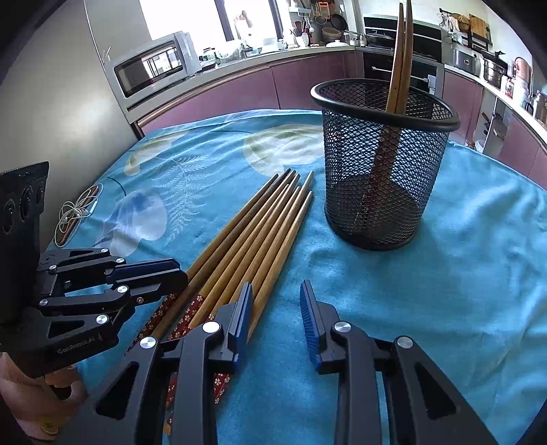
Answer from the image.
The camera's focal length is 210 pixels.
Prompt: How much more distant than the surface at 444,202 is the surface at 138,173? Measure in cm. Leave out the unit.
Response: 14.9

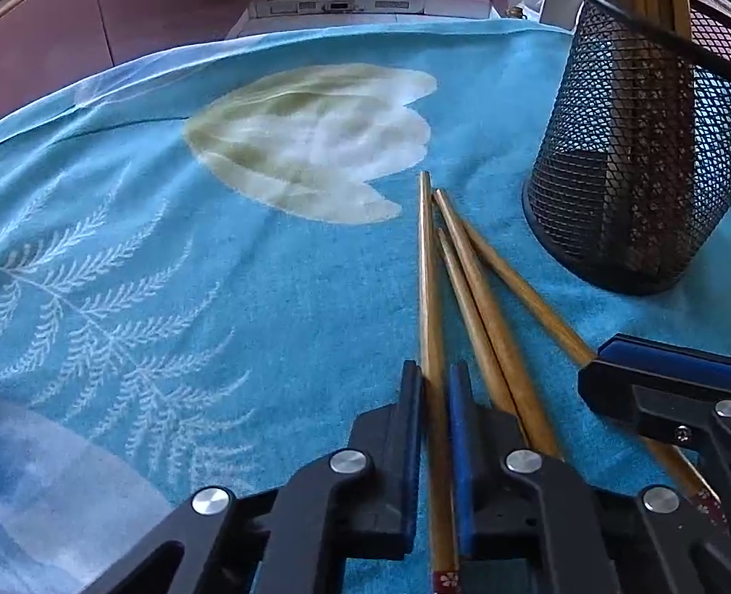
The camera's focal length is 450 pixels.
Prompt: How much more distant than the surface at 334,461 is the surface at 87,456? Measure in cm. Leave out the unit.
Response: 3.2

